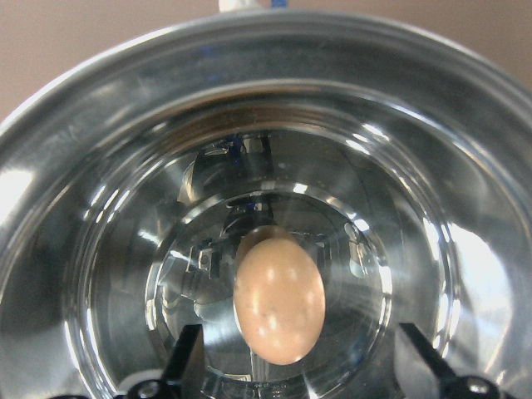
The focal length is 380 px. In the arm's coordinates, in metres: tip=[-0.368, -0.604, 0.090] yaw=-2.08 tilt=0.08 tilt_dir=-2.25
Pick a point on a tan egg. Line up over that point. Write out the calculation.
Tan egg: pixel (279, 294)
Spot straight below the gripper: (298, 338)
Offset right in the picture ≈ -0.008 m
Offset up in the picture ≈ 0.023 m
Picture right, in the arm's axes = (cos(yaw), sin(yaw)) = (cos(-2.08), sin(-2.08)) = (-0.487, -0.873)
Picture up, in the arm's axes = (-sin(yaw), cos(yaw)) = (0.873, -0.487)
Move = offset right * picture right + offset up * picture up = -0.008 * (-0.487, -0.873) + 0.023 * (0.873, -0.487) = (0.024, -0.004) m
Goal = tip + move = (-0.368, -0.604) + (0.024, -0.004) = (-0.344, -0.608) m
Length of the move = sqrt(0.024^2 + (-0.004)^2) = 0.024 m
Already lined up (within 0.02 m)? 0.024 >= 0.02, so no
